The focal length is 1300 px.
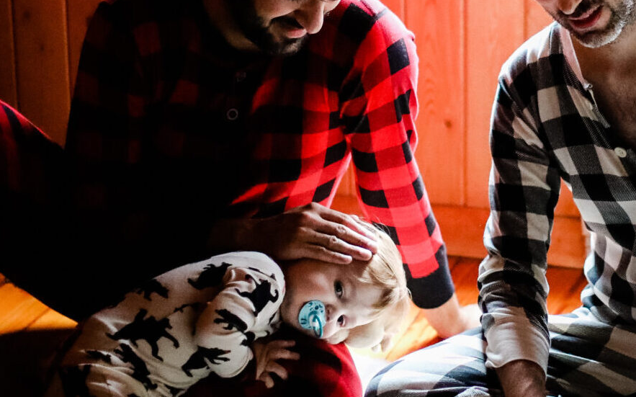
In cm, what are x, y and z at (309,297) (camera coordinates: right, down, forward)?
(-1, 15, 201)

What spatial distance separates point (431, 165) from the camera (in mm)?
2912

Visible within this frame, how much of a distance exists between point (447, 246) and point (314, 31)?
1.09 m

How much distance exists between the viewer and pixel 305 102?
7.07 feet

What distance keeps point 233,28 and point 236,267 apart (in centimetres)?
40

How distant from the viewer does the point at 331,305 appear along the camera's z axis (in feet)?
6.66

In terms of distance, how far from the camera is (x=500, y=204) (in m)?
1.92

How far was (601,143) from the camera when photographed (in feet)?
6.01

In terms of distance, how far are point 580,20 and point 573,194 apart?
0.30 m

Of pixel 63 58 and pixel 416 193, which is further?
pixel 63 58

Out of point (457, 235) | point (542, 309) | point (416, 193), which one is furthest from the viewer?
point (457, 235)

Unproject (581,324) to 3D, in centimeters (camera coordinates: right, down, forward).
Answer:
(41, 20, 198)

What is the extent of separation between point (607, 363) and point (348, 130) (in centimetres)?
60

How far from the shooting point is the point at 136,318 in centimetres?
195

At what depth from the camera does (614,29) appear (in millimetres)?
1732

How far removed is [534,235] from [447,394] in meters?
0.27

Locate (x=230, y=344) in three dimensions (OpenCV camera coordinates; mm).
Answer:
(-127, 212, 1914)

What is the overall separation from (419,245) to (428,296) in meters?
0.11

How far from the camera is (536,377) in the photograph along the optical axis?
181 centimetres

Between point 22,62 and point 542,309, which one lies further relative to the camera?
point 22,62

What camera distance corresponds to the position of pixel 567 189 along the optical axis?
2.87 meters

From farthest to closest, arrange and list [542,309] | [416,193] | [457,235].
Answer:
[457,235] > [416,193] > [542,309]
